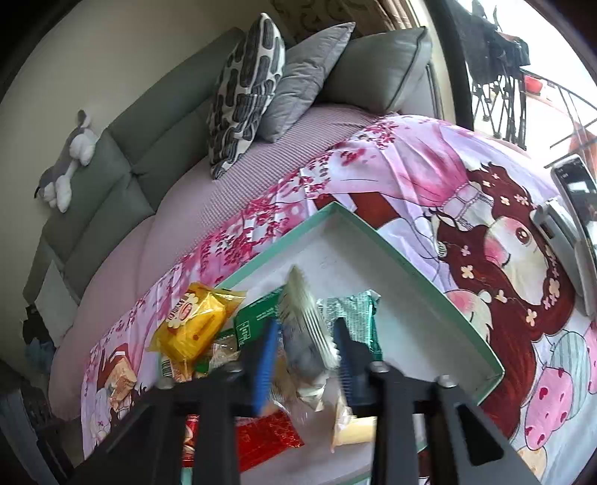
Q1. What margin of depth does pixel (215,114) have over pixel (221,372) (cm)?
A1. 36.7 cm

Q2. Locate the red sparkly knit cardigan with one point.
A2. I can't find the red sparkly knit cardigan in this picture.

Q3. Where in the image do you see a black-and-white patterned cushion, and how far from the camera (in cm)?
A3. (242,88), 37.2 cm

